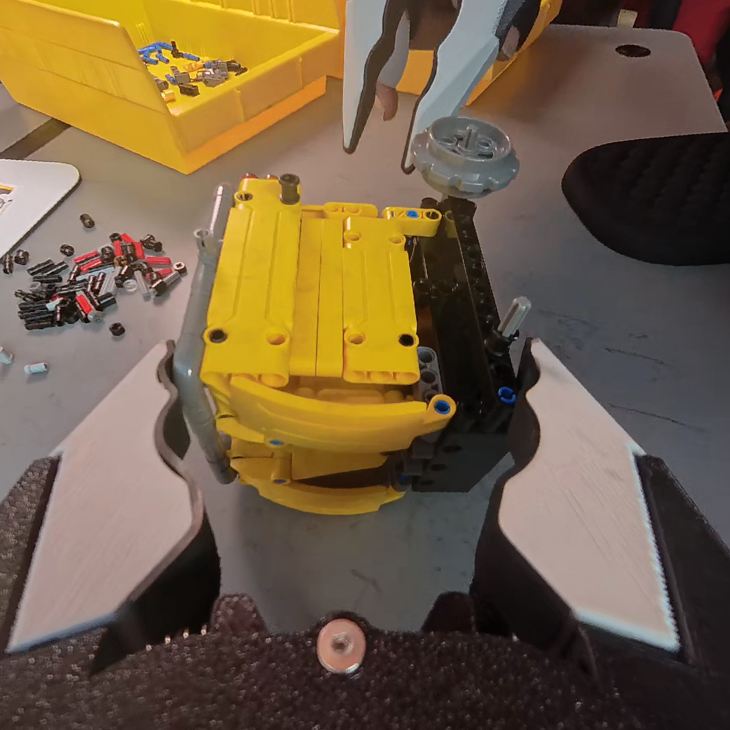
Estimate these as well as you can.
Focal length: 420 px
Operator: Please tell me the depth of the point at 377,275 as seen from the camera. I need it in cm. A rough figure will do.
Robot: 14
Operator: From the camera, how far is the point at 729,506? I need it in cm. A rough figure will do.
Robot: 18
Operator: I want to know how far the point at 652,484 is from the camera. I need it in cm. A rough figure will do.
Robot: 8
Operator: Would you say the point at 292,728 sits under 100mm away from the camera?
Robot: yes
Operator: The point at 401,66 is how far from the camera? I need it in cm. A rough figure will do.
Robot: 25
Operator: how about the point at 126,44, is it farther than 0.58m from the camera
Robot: no
